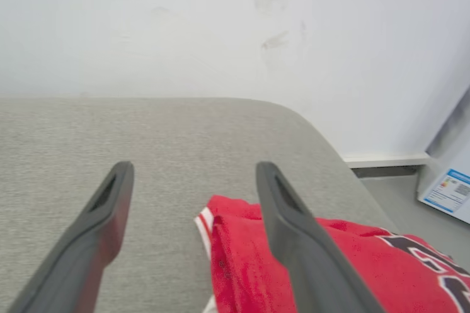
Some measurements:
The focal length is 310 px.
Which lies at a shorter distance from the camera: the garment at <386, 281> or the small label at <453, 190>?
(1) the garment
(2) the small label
(1) the garment
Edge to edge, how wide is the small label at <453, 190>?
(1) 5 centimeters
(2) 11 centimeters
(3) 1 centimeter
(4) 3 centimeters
(2) 11 centimeters
